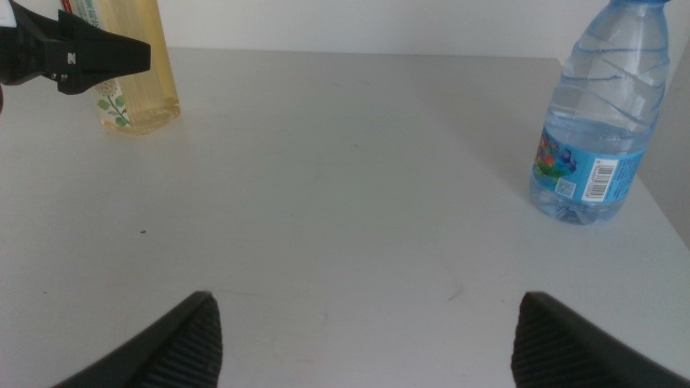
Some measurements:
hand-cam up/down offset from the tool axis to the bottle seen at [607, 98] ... Up 2.3 cm
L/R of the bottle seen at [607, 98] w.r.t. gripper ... Right
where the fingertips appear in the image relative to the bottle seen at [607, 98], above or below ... Below
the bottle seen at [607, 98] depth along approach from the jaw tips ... 19.4 cm
